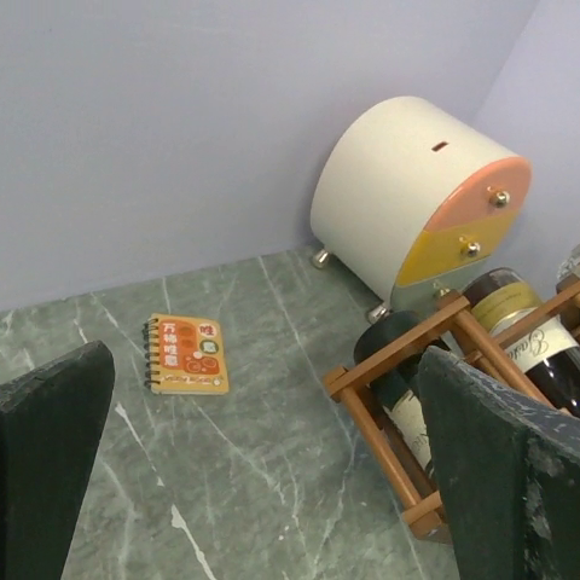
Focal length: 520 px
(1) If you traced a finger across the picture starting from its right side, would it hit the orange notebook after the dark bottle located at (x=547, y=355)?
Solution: yes
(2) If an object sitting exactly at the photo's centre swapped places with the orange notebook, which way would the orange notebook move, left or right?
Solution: right
